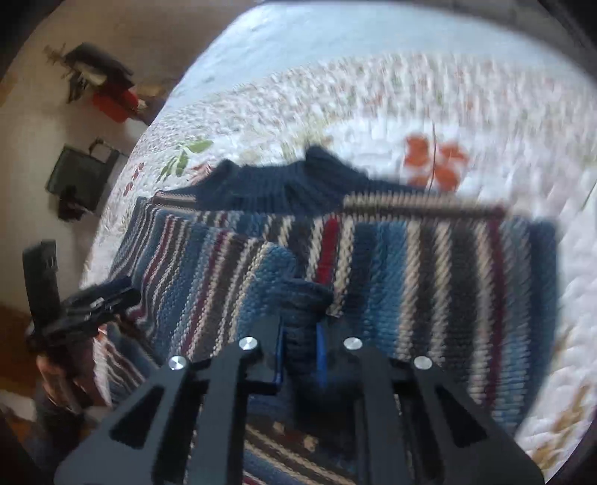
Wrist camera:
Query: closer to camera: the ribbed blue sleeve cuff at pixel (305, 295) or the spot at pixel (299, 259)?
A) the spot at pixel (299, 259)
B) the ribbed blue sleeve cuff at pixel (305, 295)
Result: B
